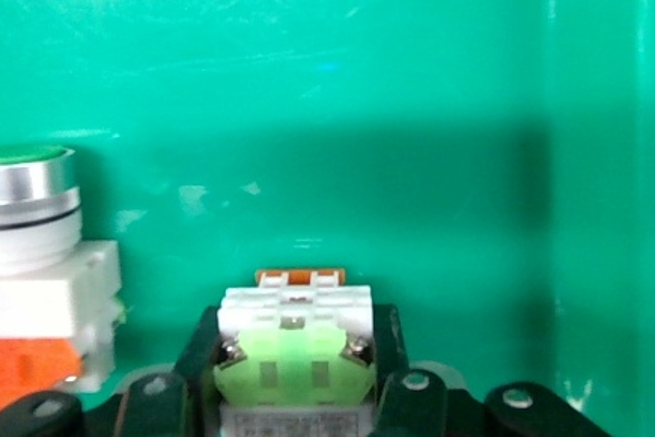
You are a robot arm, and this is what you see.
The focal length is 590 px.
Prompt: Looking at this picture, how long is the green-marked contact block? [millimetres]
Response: 36 mm

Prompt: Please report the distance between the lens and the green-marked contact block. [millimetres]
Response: 131 mm

